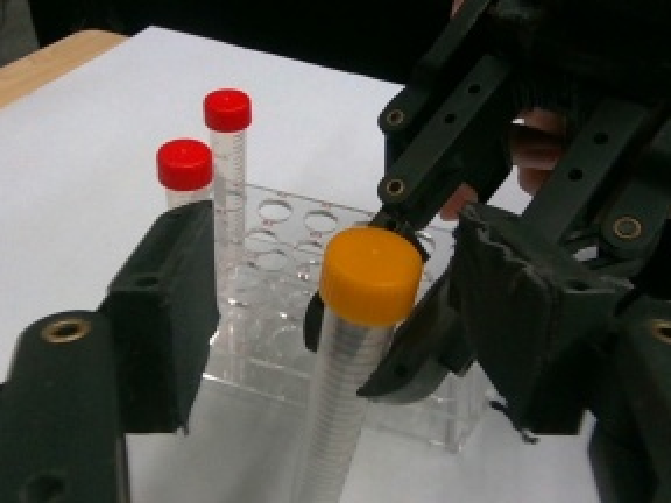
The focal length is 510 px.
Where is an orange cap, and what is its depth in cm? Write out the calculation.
Position in the image: (373, 261)
Edge pixels: (322, 277), (420, 277)
Apparent span = 420 - 322 = 98 px
Actual span ≈ 2.0 cm
Distance from the camera = focal length * actual span / apparent span = 510 * 2.0 / 98 = 10.4 cm
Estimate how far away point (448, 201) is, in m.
0.158
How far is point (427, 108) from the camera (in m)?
0.146
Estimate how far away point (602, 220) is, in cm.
11.2
